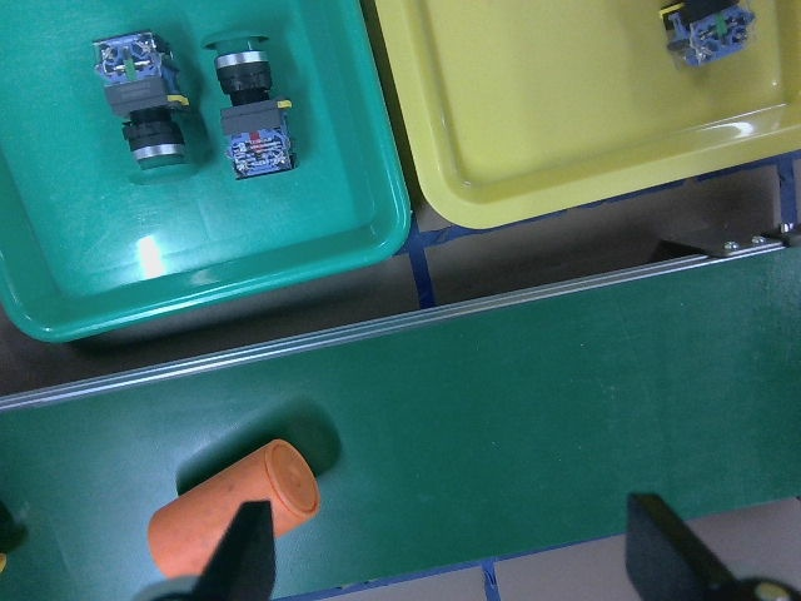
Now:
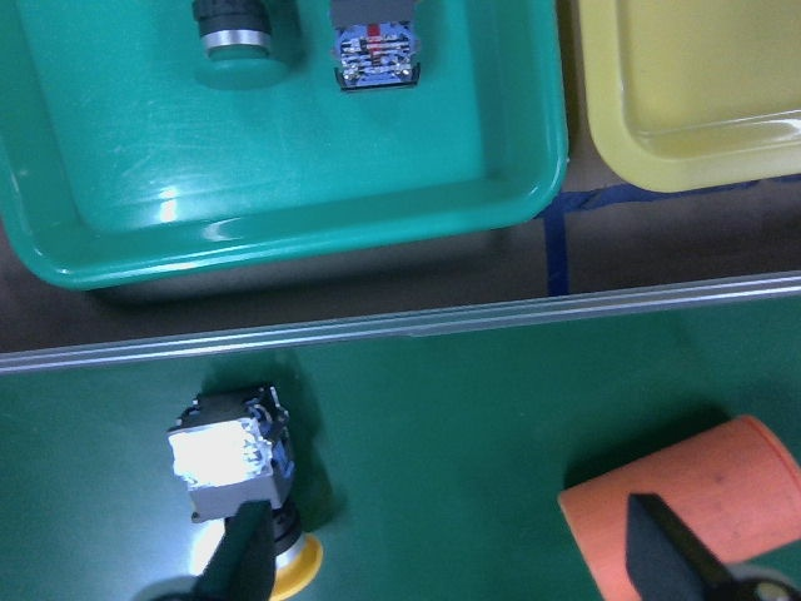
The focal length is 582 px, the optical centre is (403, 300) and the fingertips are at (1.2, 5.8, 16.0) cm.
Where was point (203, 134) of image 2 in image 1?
[144, 216]
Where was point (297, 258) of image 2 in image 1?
[224, 302]
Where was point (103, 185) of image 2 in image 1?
[72, 261]
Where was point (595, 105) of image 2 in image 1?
[421, 172]
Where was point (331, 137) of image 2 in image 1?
[239, 209]
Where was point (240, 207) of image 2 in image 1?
[178, 267]
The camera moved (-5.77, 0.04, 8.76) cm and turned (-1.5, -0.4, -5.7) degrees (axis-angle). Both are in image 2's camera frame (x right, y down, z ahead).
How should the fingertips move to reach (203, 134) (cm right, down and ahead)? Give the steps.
In image 1: (144, 216)
Lens distortion: small
Corrected for the turn = (144, 216) rotated by (1.5, 0.4, 5.7) degrees = (158, 175)
Parallax in x = 158 - 203 = -45 px
Pixels from centre = 158 - 403 = -245 px
Depth = (focal length * move right - pixels from centre * move ahead) / parallax = (582 * (-5.77) - (-245) * 8.76) / (-45) = (-3358.14 - (-2146.2)) / (-45) = -1211.94 / (-45) = 26.9 cm
Right of the camera = (x - centre x) * depth / focal length = (203 - 403) * 26.9 / 582 = -9.2 cm
Down from the camera = (y - centre y) * depth / focal length = (134 - 300) * 26.9 / 582 = -7.7 cm
From the fingertips = (right, down, depth) - fingertips = (-9.2, -7.7, 26.9) - (1.2, 5.8, 16.0) = (-10.4, -13.5, 10.9) cm
Between the fingers? no
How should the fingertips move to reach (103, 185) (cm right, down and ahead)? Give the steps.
In image 1: (72, 261)
Lens distortion: small
Corrected for the turn = (72, 261) rotated by (1.5, 0.4, 5.7) degrees = (83, 213)
Parallax in y = 213 - 185 = 28 px
Pixels from centre = 213 - 300 = -87 px
Depth = (focal length * move down - pixels from centre * move ahead) / parallax = (582 * 0.04 - (-87) * 8.76) / 28 = (23.28 - (-762.12)) / 28 = 785.4 / 28 = 28.1 cm
Right of the camera = (x - centre x) * depth / focal length = (103 - 403) * 28.1 / 582 = -14.5 cm
Down from the camera = (y - centre y) * depth / focal length = (185 - 300) * 28.1 / 582 = -5.6 cm
From the fingertips = (right, down, depth) - fingertips = (-14.5, -5.6, 28.1) - (1.2, 5.8, 16.0) = (-15.7, -11.4, 12.1) cm
Between the fingers? no
